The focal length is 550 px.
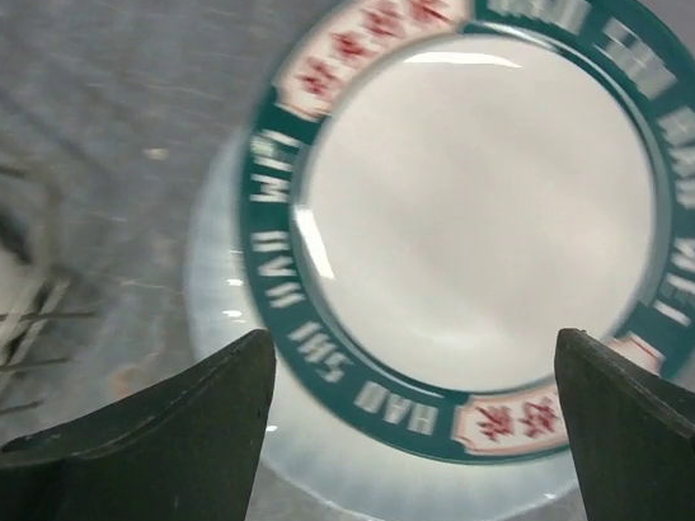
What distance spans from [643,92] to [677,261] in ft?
0.209

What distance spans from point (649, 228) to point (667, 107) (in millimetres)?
44

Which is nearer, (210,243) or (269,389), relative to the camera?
(269,389)

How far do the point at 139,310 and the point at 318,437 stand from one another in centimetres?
13.1

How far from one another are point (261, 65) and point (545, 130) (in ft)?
0.517

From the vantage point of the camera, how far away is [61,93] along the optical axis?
0.330 meters

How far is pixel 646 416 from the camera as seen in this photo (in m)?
0.083

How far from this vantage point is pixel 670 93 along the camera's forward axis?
18.3 centimetres

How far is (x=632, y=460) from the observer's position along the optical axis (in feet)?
0.290

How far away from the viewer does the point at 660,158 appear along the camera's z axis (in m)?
0.191

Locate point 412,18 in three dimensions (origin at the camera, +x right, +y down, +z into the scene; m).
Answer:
(0.026, -0.096, 0.219)

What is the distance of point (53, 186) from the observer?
1.079 ft

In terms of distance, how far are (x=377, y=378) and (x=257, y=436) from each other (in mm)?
115

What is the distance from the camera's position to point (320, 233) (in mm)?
252

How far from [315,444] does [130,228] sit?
159mm

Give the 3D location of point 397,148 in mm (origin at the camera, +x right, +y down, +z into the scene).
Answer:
(22, -49, 239)

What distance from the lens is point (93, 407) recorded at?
1.039 feet

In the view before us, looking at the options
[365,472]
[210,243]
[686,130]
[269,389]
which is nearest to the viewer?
[269,389]

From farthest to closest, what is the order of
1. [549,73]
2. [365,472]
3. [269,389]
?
[365,472] → [549,73] → [269,389]

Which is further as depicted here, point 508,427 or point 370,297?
point 370,297

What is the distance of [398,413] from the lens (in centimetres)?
23.5

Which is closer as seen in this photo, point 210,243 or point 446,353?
point 446,353

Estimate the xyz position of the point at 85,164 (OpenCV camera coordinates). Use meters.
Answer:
(-0.142, -0.052, 0.324)
